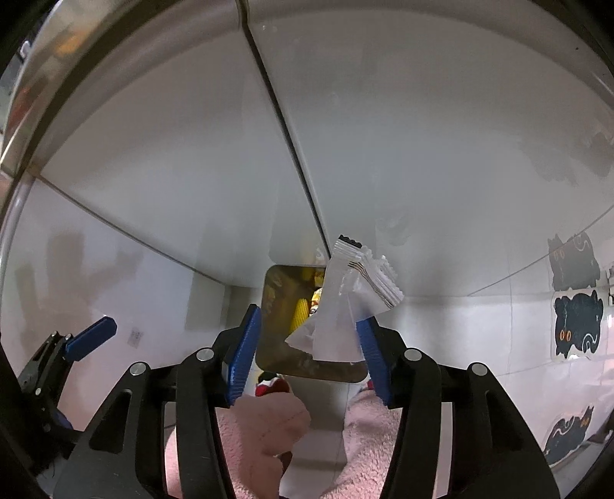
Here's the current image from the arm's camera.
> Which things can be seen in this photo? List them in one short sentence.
A black gripper with blue tips, a clear zip-top bag, an open container with something yellow in it, fuzzy pink fabric, white panels and dark cat decorations are in view.
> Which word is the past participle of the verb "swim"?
Swum
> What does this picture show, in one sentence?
A wide-angle view shows a black gripper with blue tips around a clear plastic bag, above an open container and fuzzy pink fabric, with shiny white surfaces all around.
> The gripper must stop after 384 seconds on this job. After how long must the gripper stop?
384 seconds
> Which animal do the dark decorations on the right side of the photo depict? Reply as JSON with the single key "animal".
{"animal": "cat"}
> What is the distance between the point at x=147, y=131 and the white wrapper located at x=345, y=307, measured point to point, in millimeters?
174 mm.
